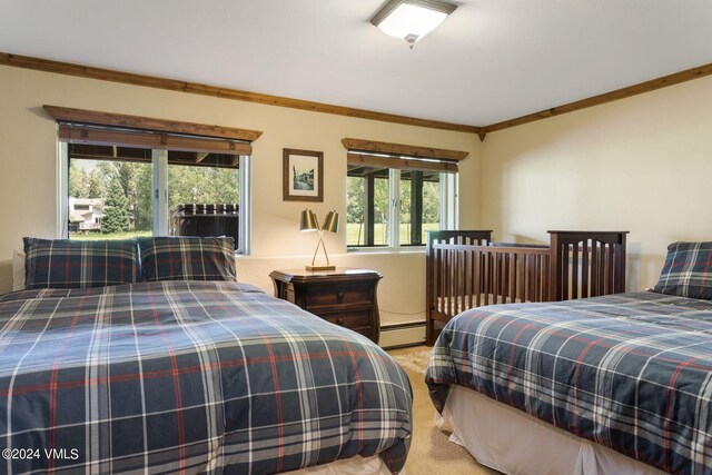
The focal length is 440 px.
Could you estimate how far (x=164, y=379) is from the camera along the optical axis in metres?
1.08

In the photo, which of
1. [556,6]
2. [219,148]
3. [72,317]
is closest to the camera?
[72,317]

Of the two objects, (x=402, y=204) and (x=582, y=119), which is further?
(x=402, y=204)

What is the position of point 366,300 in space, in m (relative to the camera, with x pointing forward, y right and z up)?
(3.29, 0.08, -0.47)

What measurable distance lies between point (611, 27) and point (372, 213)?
2.36 meters

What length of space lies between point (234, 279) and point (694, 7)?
2803mm

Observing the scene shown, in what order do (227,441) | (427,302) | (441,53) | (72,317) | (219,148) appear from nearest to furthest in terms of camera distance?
1. (227,441)
2. (72,317)
3. (441,53)
4. (219,148)
5. (427,302)

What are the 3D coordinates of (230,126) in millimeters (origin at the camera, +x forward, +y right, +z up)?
(3338, -944, 839)

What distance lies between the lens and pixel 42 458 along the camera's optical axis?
0.92 meters

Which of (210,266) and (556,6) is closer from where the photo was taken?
(556,6)

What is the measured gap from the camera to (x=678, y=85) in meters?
2.98

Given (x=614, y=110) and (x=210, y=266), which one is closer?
(x=210, y=266)

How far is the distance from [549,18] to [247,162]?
2.27m

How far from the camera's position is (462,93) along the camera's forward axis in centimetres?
342

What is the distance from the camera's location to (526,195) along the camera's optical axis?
4.11 m

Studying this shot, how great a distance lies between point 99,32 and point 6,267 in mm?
1533

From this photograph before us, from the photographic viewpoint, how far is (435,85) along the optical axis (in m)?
3.21

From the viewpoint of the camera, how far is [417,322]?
13.4 feet

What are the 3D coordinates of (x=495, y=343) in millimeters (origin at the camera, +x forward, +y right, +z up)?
(1864, 588, -445)

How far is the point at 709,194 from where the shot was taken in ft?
9.32

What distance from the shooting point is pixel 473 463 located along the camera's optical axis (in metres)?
2.01

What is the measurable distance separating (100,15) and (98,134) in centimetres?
97

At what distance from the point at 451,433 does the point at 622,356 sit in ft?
3.68
